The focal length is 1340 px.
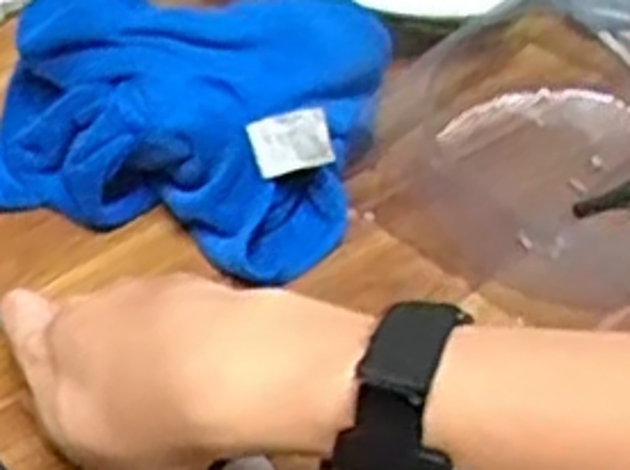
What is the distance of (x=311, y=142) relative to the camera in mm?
584

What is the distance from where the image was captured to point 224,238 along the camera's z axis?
0.596 metres

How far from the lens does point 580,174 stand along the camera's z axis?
0.661m

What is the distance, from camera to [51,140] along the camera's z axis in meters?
0.607

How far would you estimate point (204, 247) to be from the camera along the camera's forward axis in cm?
60.4

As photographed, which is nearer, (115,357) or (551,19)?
(115,357)

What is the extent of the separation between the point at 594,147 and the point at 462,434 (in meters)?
0.313

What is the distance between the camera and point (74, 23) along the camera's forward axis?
1.984ft

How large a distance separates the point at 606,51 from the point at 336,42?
19.1 cm

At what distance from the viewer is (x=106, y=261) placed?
580mm

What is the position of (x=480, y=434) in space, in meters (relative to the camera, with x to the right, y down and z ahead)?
(0.048, 0.058, 0.394)

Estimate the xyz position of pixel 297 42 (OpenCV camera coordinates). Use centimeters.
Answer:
(-0.8, -8.6, 59.9)

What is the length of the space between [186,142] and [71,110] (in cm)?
6.0

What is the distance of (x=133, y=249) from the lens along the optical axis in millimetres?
597

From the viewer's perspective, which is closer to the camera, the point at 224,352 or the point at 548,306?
the point at 224,352

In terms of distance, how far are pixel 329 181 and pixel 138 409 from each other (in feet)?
0.660

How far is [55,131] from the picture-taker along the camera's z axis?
60.5 centimetres

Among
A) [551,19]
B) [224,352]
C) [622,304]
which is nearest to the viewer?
[224,352]

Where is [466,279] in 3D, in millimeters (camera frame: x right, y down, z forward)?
(67, 20, 606)

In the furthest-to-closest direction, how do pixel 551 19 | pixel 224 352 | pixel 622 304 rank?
pixel 551 19 → pixel 622 304 → pixel 224 352

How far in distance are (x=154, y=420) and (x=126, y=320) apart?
0.043 metres

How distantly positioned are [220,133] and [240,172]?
20 mm

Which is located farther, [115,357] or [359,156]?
[359,156]
